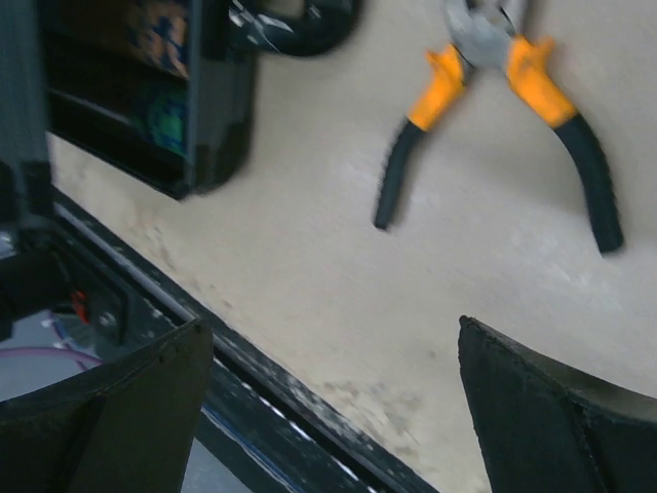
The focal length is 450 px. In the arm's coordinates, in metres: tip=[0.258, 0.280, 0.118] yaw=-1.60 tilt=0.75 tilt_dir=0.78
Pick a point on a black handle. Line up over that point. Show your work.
Black handle: pixel (576, 136)
Going straight down, the gripper lands at: (448, 249)
Offset right in the image ≈ 0.053 m
Offset up in the image ≈ 0.061 m
Image right, in the arm's axes = (cos(yaw), sin(yaw)) = (cos(-1.60), sin(-1.60)) = (-0.029, -1.000)
Image up, in the arm's axes = (-sin(yaw), cos(yaw)) = (1.000, -0.029)
Move = offset right × image right + offset up × image up = 0.053 × (-0.029, -1.000) + 0.061 × (1.000, -0.029) = (0.059, -0.055) m
New position = tip + move = (0.258, 0.280) + (0.059, -0.055) = (0.317, 0.225) m
Length of the move = √(0.059² + (-0.055)²) = 0.081 m
Lined up before the move (within 0.02 m)? 0.081 ≥ 0.02, so no
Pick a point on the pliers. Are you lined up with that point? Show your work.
Pliers: pixel (489, 45)
Going straight down, the gripper lands at: (448, 249)
Offset right in the image ≈ 0.016 m
Offset up in the image ≈ 0.095 m
Image right, in the arm's axes = (cos(yaw), sin(yaw)) = (cos(-1.60), sin(-1.60)) = (-0.029, -1.000)
Image up, in the arm's axes = (-sin(yaw), cos(yaw)) = (1.000, -0.029)
Move = offset right × image right + offset up × image up = 0.016 × (-0.029, -1.000) + 0.095 × (1.000, -0.029) = (0.095, -0.019) m
New position = tip + move = (0.258, 0.280) + (0.095, -0.019) = (0.353, 0.261) m
Length of the move = √(0.095² + (-0.019)²) = 0.097 m
Lined up (within 0.02 m)? 0.097 ≥ 0.02, so no
